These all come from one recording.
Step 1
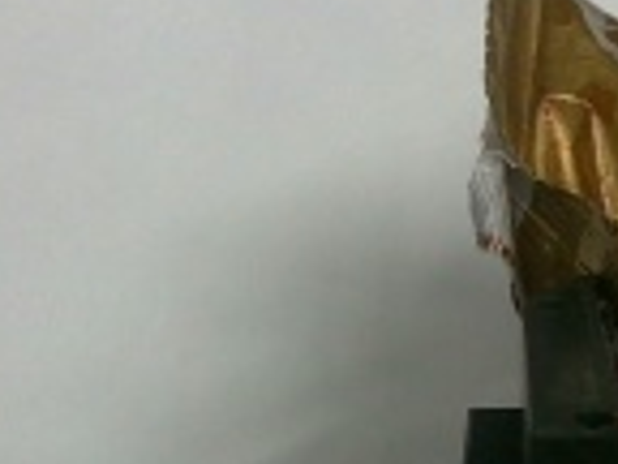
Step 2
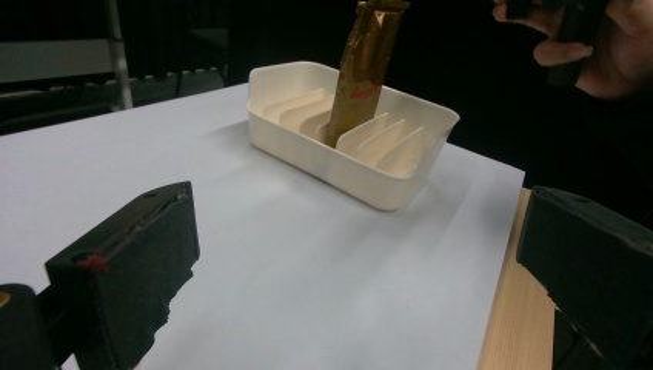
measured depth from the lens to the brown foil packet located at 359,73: 34.7 centimeters
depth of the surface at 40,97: 179.4 centimeters
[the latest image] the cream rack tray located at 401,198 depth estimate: 35.1 centimeters
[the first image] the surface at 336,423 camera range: 17.1 centimeters
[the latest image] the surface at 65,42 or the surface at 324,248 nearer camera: The surface at 324,248
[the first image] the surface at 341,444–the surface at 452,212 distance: 5.7 centimeters
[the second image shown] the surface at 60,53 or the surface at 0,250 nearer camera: The surface at 0,250
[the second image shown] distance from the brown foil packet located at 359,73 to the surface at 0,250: 33.3 centimeters
